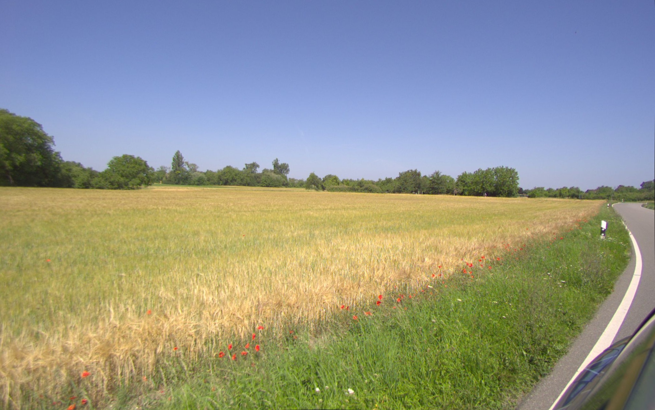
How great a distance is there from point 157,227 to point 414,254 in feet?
31.9

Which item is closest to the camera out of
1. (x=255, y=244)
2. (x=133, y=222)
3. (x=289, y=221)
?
(x=255, y=244)

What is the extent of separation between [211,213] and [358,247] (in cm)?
1097

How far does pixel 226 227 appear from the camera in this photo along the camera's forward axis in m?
13.6

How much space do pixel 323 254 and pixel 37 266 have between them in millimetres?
6173

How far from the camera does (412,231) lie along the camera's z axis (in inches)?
563

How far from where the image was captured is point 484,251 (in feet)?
27.2

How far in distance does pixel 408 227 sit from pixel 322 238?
593cm

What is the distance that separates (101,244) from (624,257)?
45.4ft

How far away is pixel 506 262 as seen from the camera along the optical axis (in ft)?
26.0

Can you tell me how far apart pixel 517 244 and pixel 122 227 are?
524 inches

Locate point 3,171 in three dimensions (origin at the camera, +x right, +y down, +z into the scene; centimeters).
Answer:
(-6943, -617, 7361)

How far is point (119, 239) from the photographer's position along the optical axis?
402 inches

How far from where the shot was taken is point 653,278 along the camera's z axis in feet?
22.4

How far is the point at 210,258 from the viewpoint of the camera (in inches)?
300

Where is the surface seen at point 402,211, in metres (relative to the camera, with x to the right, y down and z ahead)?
(6.09, 0.75, 25.86)

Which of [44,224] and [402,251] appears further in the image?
[44,224]

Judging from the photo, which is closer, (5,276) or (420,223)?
(5,276)

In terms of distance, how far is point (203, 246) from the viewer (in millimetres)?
9728

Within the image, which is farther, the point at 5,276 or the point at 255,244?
the point at 255,244

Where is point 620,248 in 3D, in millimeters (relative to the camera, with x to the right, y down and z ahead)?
(8333, 1281, 9495)

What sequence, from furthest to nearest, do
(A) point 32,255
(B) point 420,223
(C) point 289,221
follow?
(B) point 420,223
(C) point 289,221
(A) point 32,255

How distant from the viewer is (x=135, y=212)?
1923 centimetres
